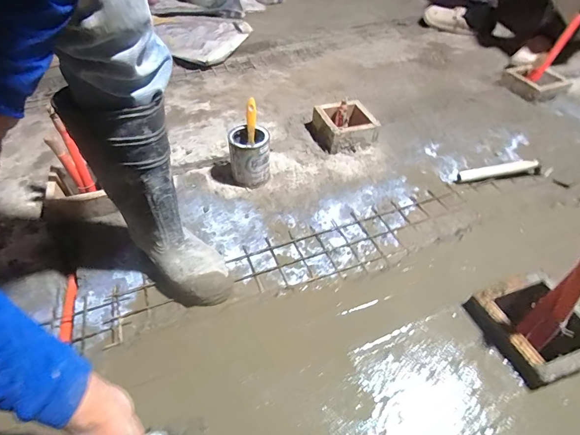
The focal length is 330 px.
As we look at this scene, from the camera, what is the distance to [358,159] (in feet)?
3.19

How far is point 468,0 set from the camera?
5.047ft

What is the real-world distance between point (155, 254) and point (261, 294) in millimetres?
224

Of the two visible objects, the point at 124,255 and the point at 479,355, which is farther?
the point at 124,255

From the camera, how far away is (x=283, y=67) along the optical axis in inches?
54.74

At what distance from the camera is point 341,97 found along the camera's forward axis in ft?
3.95

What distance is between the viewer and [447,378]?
1.776ft

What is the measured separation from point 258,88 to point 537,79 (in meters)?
1.01

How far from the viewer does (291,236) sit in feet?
2.53

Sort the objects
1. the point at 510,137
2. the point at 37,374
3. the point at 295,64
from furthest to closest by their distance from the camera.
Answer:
the point at 295,64
the point at 510,137
the point at 37,374

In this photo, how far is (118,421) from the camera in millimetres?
325

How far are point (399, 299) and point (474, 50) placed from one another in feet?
4.35

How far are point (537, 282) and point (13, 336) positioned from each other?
2.479ft

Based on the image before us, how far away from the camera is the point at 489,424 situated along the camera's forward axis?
50.6 centimetres

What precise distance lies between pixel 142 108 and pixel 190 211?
0.40 metres

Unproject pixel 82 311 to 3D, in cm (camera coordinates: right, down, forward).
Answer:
(-41.5, 18.8, 64.4)

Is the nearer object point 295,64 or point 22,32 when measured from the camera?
point 22,32

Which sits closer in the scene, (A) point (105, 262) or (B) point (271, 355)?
(B) point (271, 355)

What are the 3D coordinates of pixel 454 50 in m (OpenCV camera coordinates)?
(0.736, -0.756, 1.555)

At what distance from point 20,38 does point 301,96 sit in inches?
39.46

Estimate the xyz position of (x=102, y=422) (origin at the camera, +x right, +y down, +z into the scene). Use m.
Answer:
(-0.183, 0.199, 0.314)

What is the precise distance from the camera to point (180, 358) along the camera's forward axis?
0.58m

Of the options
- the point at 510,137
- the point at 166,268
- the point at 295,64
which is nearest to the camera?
the point at 166,268
